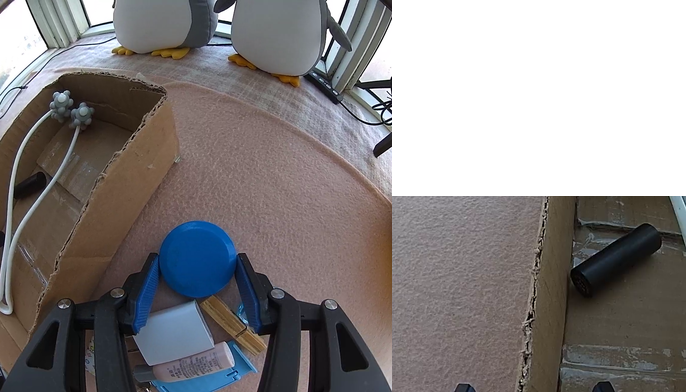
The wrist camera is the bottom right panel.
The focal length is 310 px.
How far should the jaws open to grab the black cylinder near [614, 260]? About 1.6 cm
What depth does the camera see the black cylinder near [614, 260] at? About 14.4 cm
